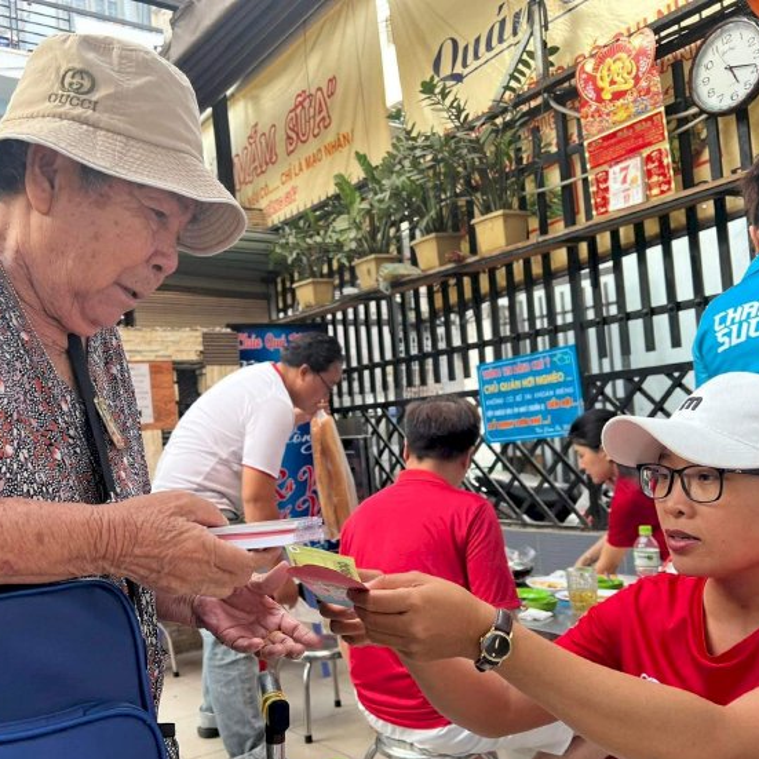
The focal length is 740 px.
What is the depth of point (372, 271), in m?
5.500
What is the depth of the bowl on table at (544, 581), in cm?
326.4
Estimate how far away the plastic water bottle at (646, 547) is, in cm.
297.1
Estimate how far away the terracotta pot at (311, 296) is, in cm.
632.8
